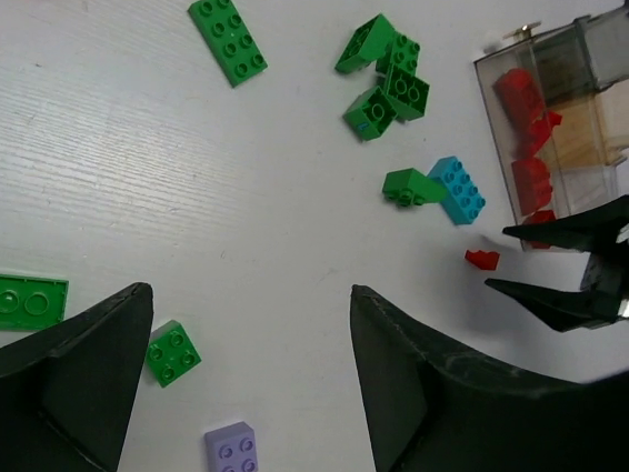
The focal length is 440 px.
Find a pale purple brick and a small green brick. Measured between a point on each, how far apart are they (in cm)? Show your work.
Pale purple brick: pixel (231, 452), depth ≈ 30.7 cm
Small green brick: pixel (173, 353), depth ≈ 29.0 cm
Gap in the image plane ≈ 8.3 cm
Depth gap = 30.7 - 29.0 = 1.7 cm
Straight-line distance = sqrt(gap in the image plane^2 + depth gap^2) = sqrt(8.3^2 + 1.7^2) = 8.5 cm
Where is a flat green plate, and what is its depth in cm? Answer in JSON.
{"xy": [2, 301], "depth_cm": 25.4}
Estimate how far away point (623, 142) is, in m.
0.551
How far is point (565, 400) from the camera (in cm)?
4.3
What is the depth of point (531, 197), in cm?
48.2
